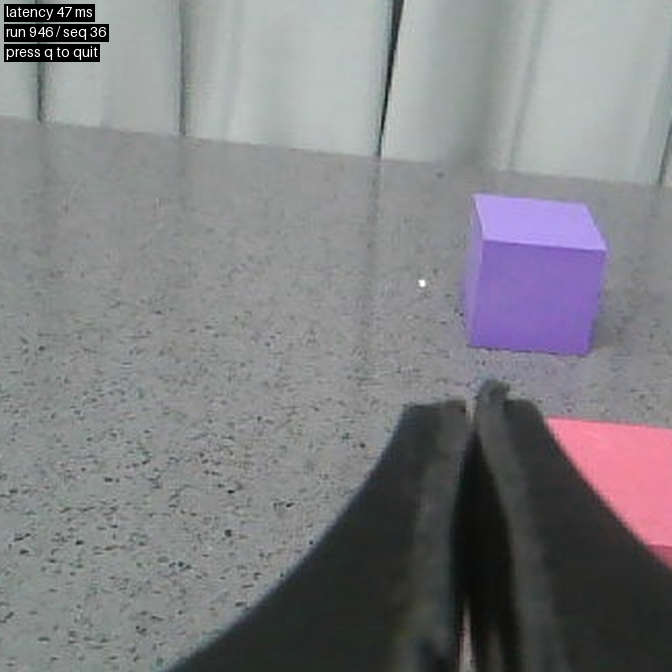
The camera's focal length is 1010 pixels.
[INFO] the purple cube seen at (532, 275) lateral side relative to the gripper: right
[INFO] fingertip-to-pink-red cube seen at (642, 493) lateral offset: right: 0.06 m
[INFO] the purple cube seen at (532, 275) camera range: 0.49 m
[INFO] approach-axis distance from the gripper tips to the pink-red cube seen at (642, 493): 0.17 m
